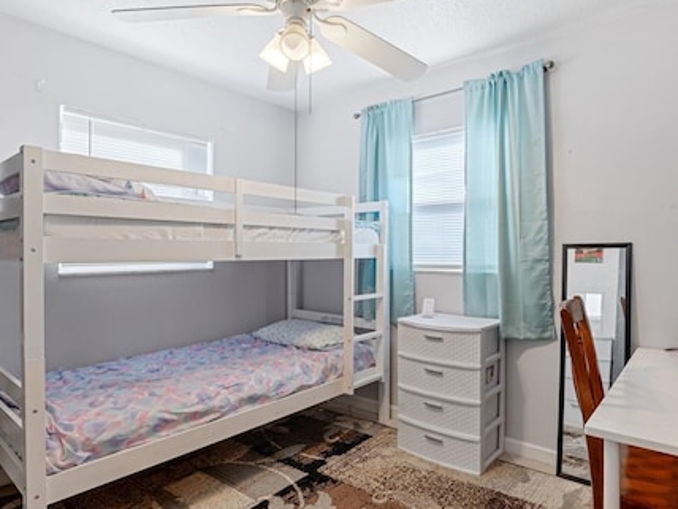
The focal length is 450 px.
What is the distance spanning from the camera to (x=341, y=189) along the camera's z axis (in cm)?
362

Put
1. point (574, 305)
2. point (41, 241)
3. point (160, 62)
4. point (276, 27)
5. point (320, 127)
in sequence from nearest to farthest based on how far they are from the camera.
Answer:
point (574, 305)
point (41, 241)
point (276, 27)
point (160, 62)
point (320, 127)

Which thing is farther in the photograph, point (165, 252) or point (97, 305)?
point (97, 305)

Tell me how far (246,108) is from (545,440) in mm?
3219

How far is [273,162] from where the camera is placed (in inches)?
154

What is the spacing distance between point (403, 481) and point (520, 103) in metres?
2.23

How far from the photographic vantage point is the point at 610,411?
126 centimetres

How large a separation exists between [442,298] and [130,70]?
2520mm

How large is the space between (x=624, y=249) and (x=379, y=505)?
1792 mm

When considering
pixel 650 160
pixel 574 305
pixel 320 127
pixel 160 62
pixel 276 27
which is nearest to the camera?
pixel 574 305

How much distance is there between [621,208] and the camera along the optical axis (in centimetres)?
224

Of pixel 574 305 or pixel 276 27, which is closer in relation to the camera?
pixel 574 305

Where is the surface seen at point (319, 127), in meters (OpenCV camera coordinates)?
(-0.15, -1.06, 3.80)

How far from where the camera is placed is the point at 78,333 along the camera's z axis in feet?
9.28

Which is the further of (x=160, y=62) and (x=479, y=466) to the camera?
(x=160, y=62)

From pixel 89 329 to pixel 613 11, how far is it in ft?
11.3

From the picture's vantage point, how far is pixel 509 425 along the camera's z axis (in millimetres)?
2677

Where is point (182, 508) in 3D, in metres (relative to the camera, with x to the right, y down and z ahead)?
(-0.73, 1.21, 2.26)

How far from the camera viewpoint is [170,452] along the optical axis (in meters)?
2.10

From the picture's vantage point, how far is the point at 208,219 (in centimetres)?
226

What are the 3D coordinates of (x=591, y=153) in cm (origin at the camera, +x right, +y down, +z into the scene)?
(140, -56, 233)

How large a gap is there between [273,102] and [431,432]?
9.38 feet

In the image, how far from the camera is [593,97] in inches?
91.3
